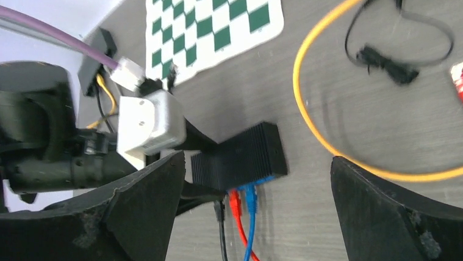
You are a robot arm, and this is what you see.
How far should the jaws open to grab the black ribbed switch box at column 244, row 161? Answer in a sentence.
That'd be about 6.2 cm.
